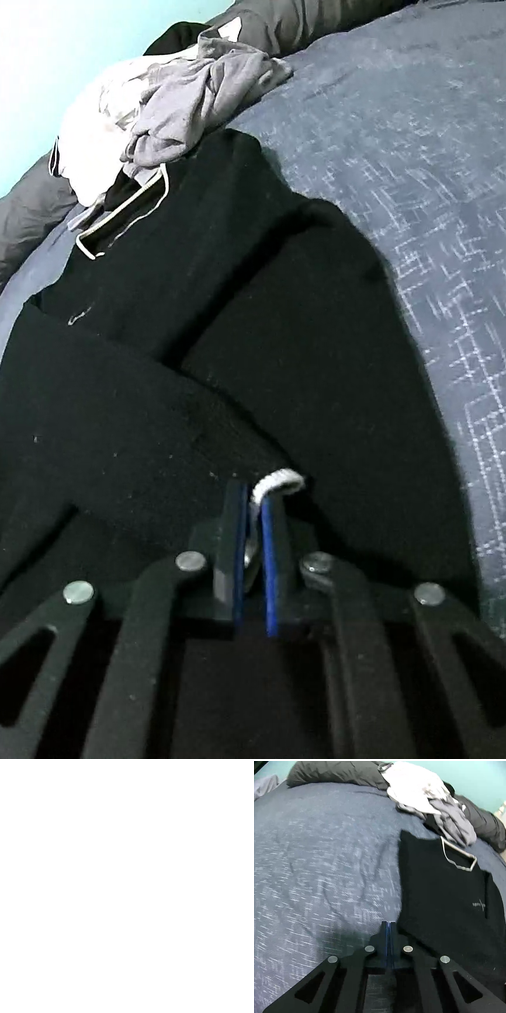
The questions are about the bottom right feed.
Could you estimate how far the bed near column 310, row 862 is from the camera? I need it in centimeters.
15.4
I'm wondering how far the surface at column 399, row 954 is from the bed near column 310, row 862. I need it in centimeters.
16.6
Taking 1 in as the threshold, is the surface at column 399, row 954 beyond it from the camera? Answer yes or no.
Yes.
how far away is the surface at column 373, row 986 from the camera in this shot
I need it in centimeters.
9.6
